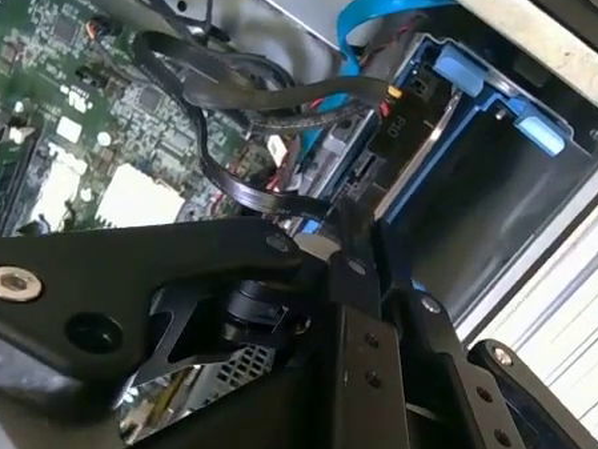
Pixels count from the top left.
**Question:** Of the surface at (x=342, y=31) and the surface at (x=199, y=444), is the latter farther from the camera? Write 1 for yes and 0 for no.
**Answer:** 0

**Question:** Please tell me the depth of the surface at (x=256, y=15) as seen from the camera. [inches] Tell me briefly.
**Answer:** Looks like 12.3 inches.

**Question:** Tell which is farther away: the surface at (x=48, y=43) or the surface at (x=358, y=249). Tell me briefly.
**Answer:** the surface at (x=48, y=43)

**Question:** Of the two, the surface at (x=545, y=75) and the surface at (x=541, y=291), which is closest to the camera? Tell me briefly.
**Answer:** The surface at (x=545, y=75) is nearer.

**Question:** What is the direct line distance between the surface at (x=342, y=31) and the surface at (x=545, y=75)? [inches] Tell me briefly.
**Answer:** Roughly 2.6 inches in a straight line.

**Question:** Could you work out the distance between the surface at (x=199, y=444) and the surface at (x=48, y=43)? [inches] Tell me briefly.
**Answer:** Around 12.6 inches.

